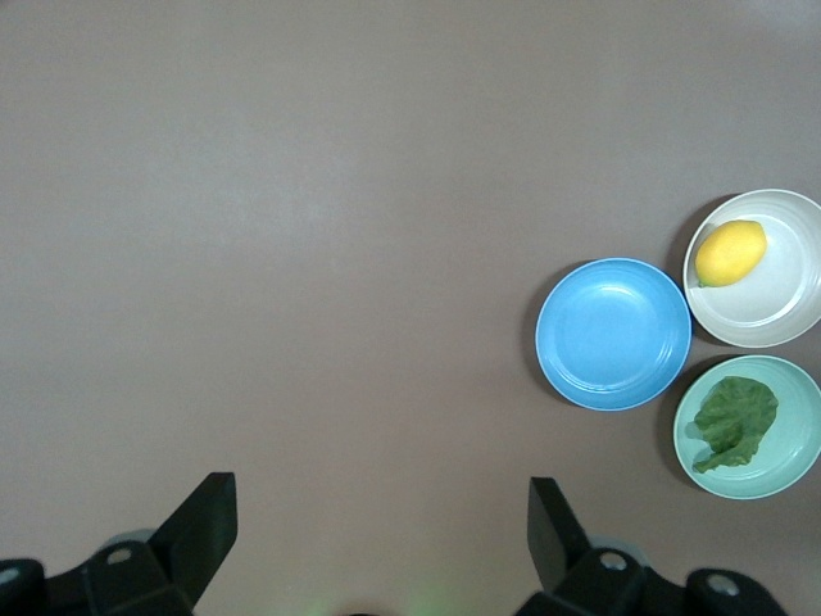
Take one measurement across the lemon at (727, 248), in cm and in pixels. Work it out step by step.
True size ≈ 6.6 cm
Opposite edges: (717, 227), (742, 277)
Apparent size = √((742 - 717)² + (277 - 227)²) = 56 px
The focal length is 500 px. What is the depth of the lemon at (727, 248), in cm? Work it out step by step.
Distance from the camera = focal length · true size / apparent size = 500 · 6.6 / 56 = 58.9 cm
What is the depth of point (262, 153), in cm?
62.8
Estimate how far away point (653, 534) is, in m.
0.69
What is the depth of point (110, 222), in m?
0.64
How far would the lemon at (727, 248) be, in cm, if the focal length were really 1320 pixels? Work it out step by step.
Distance from the camera = focal length · true size / apparent size = 1320 · 6.6 / 56 = 155.6 cm
